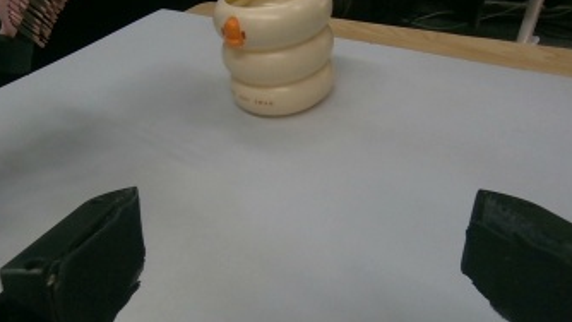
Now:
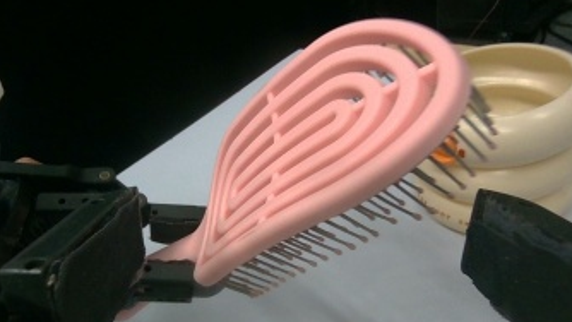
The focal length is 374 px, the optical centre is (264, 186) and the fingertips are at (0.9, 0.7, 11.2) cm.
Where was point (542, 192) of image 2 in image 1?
[305, 70]
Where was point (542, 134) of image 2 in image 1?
[294, 19]
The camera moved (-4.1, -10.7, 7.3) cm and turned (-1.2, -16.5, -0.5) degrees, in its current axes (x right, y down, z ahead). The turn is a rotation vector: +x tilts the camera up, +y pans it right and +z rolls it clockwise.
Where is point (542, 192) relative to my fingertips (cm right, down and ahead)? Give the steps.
Same point in image 1: (305, 70)
Lens distortion: small
With the camera's turn undone = (305, 70) rotated by (1.2, 16.5, 0.5) degrees = (423, 53)
Disparity in y = 53 − 192 = -139 px
Pixels from centre = 53 − 186 = -133 px
Depth = (focal length × move down − pixels from centre × move ahead) / disparity = (374 × (-10.7) − (-133) × 7.3) / (-139) = (-4001.8 − (-970.9)) / (-139) = -3030.9 / (-139) = 21.8 cm
Right of the camera ≈ 16.4 cm
Down from the camera ≈ 0.4 cm
From the fingertips = (right, down, depth) − fingertips = (16.4, 0.4, 21.8) − (0.9, 0.7, 11.2) = (15.5, -0.3, 10.6) cm
Would the fingertips close on that exact spot? no
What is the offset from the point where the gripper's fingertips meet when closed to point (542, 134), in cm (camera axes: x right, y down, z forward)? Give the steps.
Same point in image 1: (294, 19)
Lens distortion: small
With the camera's turn undone = (294, 19) rotated by (1.2, 16.5, 0.5) degrees = (411, -2)
Disparity in y = -2 − 134 = -136 px
Pixels from centre = -2 − 186 = -188 px
Depth = (focal length × move down − pixels from centre × move ahead) / disparity = (374 × (-10.7) − (-188) × 7.3) / (-136) = (-4001.8 − (-1372.4)) / (-136) = -2629.4 / (-136) = 19.3 cm
Right of the camera ≈ 14.5 cm
Down from the camera ≈ -2.7 cm
From the fingertips = (right, down, depth) − fingertips = (14.5, -2.7, 19.3) − (0.9, 0.7, 11.2) = (13.6, -3.4, 8.1) cm
Would the fingertips close on that exact spot? no
